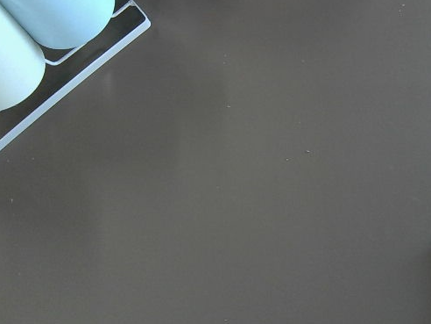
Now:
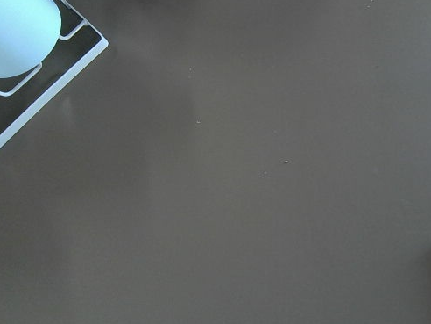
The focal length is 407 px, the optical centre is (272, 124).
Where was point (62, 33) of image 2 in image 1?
[113, 12]
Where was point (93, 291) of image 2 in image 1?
[119, 253]
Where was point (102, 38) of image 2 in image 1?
[145, 19]
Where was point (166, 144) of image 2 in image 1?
[197, 124]
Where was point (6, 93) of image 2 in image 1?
[54, 62]
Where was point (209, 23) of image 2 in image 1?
[247, 13]
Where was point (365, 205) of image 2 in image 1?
[378, 198]
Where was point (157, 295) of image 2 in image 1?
[177, 262]
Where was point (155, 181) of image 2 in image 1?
[184, 157]
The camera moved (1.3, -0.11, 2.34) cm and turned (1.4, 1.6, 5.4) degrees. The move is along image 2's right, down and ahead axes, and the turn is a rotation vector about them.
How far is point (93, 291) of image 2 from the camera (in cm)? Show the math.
Same point in image 1: (119, 253)
Lens distortion: small
Without the rotation = (119, 253) rotated by (-1.4, -1.6, -5.4) degrees = (118, 280)
Parallax in x = 118 - 93 = 25 px
Pixels from centre = 118 - 272 = -154 px
Depth = (focal length · move right - pixels from centre · move ahead) / parallax = (407 · 1.3 - (-154) · 2.34) / 25 = (529.1 - (-360.36)) / 25 = 889.46 / 25 = 35.6 cm
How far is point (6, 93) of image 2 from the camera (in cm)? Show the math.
Same point in image 1: (54, 62)
Lens distortion: small
Without the rotation = (54, 62) rotated by (-1.4, -1.6, -5.4) degrees = (35, 93)
Parallax in x = 35 - 6 = 29 px
Pixels from centre = 35 - 272 = -237 px
Depth = (focal length · move right - pixels from centre · move ahead) / parallax = (407 · 1.3 - (-237) · 2.34) / 29 = (529.1 - (-554.58)) / 29 = 1083.68 / 29 = 37.4 cm
